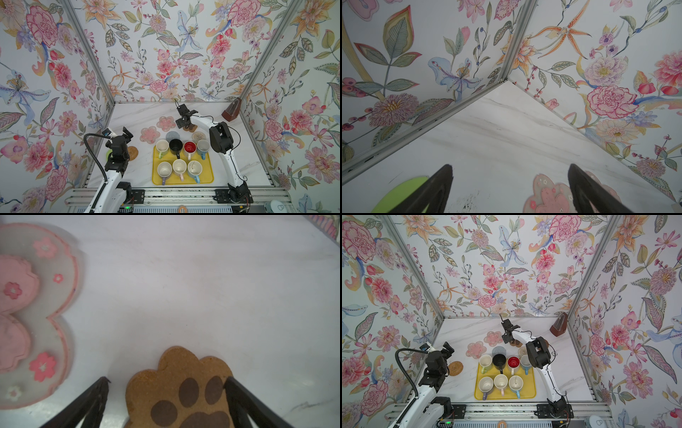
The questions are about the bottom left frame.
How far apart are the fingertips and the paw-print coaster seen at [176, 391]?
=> 0.9 in
